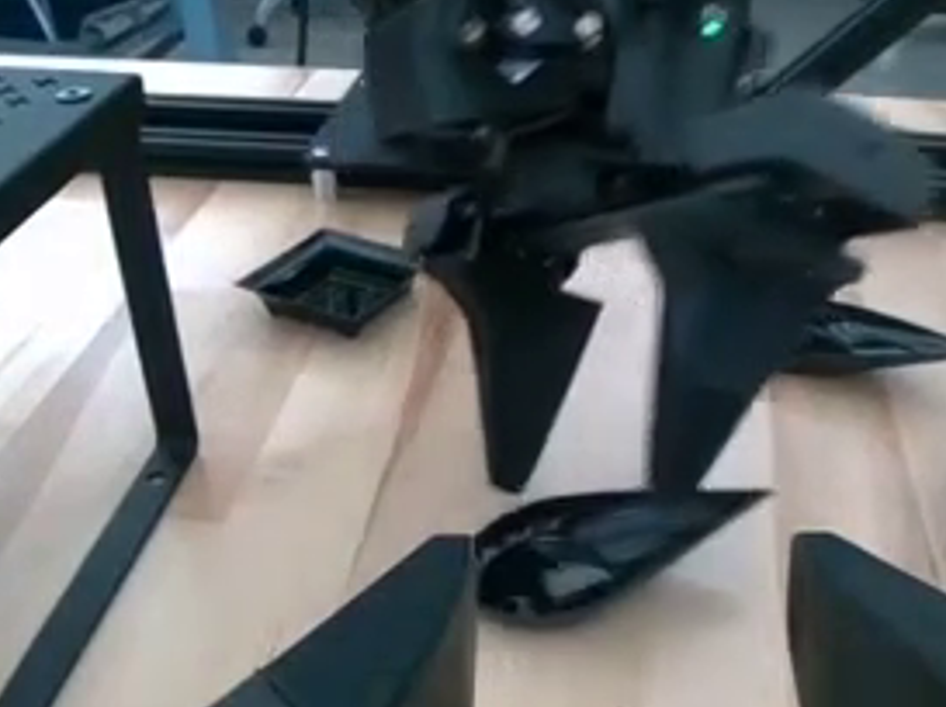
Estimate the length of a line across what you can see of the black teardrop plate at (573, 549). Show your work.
Physical span ~ 3.0 cm
Edges: (616, 495), (626, 595)
Span in pixels = sqrt((626 - 616)**2 + (595 - 495)**2) = 100 px
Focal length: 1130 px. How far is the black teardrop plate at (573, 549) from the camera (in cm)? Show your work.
Depth = focal length * physical span / span in pixels = 1130 * 3.0 / 100 = 33.9 cm
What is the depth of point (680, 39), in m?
0.302
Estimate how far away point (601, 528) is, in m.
0.336
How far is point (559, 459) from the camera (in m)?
0.402
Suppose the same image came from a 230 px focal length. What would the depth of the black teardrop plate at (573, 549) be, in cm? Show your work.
Depth = focal length * physical span / span in pixels = 230 * 3.0 / 100 = 6.9 cm
